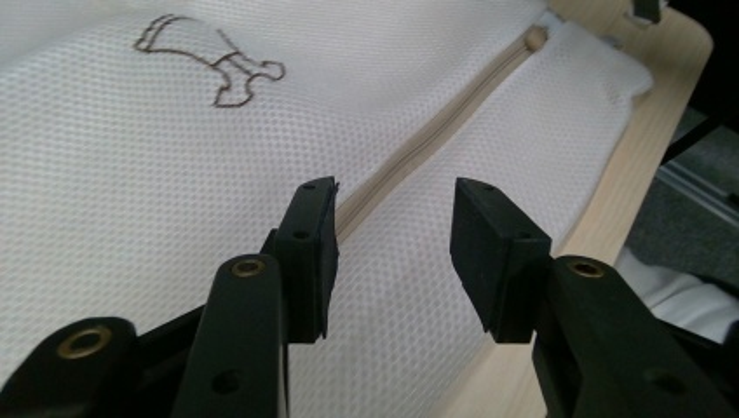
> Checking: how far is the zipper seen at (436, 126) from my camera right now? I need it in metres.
~0.217m
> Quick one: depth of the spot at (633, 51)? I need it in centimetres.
~27.6cm
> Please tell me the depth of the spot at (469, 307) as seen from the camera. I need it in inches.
~7.1in
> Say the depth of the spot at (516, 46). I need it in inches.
~9.8in
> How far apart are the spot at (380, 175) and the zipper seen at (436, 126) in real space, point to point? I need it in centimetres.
~5.0cm
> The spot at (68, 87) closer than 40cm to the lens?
Yes
